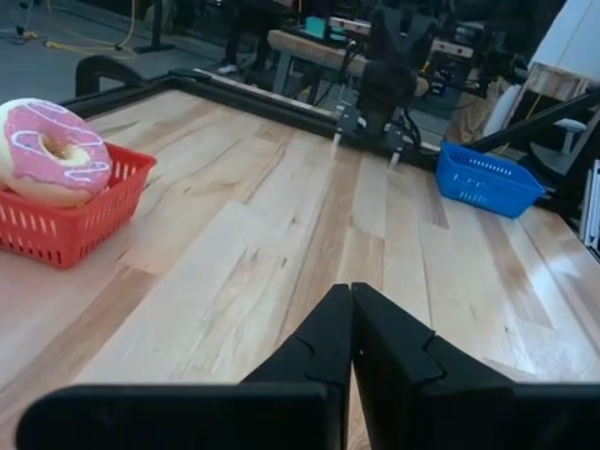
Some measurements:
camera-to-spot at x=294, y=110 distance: 769 mm.
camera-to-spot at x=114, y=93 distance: 609 mm.
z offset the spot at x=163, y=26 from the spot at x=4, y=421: 4390 mm.
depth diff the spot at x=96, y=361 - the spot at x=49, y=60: -3260 mm.
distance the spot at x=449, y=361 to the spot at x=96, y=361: 235 mm.
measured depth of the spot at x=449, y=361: 63 mm.
